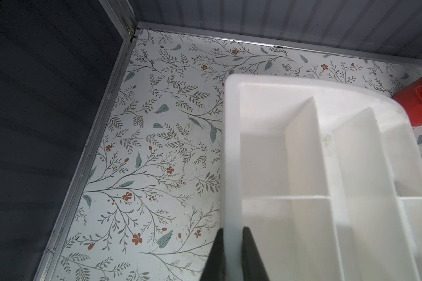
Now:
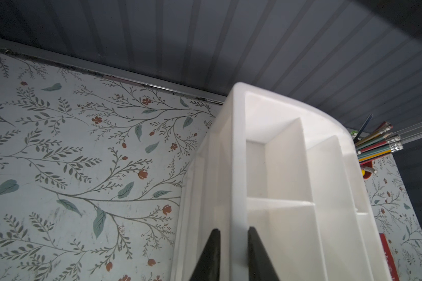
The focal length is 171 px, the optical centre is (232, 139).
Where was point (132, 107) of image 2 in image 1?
[225, 56]
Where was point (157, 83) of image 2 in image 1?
[241, 38]
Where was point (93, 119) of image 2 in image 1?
[201, 67]
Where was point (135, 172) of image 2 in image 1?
hidden
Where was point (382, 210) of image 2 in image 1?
out of view
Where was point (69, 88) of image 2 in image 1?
[185, 47]
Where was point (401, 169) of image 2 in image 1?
out of view
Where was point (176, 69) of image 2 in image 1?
[257, 22]
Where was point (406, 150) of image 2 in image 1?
out of view
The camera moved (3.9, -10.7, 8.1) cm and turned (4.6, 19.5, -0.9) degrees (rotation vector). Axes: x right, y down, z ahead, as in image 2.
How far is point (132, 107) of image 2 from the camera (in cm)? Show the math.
Same point in image 1: (225, 56)
Lens distortion: small, but non-square pixels can throw off triangulation
Estimated depth ≈ 35.1 cm
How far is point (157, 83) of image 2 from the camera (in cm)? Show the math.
Same point in image 1: (241, 38)
Lens distortion: small, but non-square pixels can throw off triangulation
Estimated depth ≈ 40.4 cm
